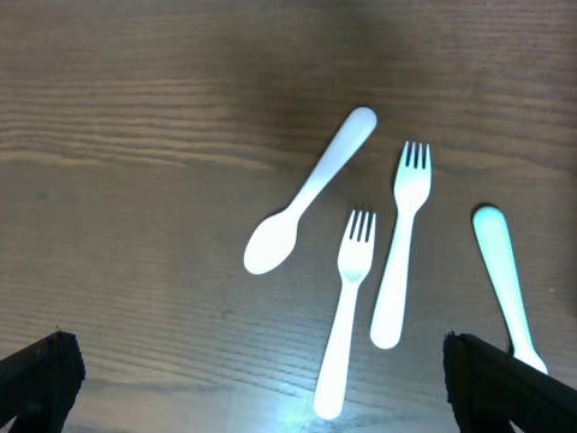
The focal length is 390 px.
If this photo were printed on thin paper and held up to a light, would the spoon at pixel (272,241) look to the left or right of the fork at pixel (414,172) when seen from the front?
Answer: left
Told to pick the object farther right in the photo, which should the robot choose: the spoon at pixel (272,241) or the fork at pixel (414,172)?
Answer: the fork
